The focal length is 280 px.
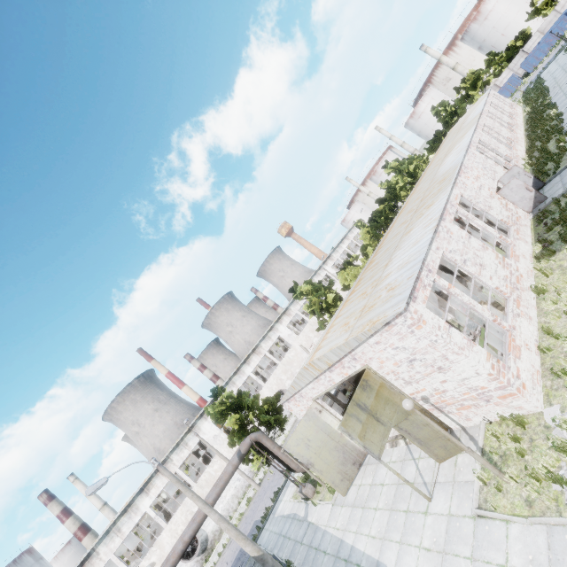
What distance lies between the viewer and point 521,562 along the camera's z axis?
651cm

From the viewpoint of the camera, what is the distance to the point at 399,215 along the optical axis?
23.2 metres

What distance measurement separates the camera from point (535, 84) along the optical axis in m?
39.7

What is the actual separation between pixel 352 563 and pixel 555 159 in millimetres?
25199

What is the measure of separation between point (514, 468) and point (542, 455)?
0.95 meters

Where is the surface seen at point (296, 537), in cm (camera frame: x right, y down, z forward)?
(73, 1452, 1622)

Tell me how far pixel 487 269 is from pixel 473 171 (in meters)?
9.78

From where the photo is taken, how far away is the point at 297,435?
1505cm

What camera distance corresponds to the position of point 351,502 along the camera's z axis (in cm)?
1377

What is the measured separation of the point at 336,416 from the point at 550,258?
1255 cm

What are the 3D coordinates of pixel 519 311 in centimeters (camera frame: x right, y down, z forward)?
(906, 107, 1088)

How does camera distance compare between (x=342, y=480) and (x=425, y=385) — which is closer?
(x=425, y=385)

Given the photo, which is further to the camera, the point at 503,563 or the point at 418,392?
the point at 418,392

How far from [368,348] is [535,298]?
7.52 metres

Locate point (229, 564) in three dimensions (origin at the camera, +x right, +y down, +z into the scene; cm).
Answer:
(-435, 2243, 2261)

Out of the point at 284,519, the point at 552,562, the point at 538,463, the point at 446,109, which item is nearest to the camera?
the point at 552,562

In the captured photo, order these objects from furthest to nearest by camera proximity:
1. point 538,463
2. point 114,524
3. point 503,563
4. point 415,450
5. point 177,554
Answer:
1. point 114,524
2. point 177,554
3. point 415,450
4. point 538,463
5. point 503,563

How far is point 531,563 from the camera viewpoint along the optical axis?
20.8 ft

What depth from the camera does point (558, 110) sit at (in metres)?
24.7

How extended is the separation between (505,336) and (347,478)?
34.4 feet

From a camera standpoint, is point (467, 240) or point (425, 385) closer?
point (425, 385)

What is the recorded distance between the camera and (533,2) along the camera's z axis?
51781 millimetres

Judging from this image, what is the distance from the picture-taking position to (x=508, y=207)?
1653 centimetres
